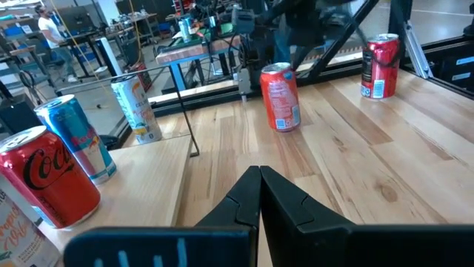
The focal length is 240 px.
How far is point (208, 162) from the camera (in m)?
0.450
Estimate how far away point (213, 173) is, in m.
0.418
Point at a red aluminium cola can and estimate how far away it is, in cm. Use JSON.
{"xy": [40, 167], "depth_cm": 26.4}
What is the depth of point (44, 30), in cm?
400.5
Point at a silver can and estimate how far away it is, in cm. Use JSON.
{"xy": [129, 91], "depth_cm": 49.6}
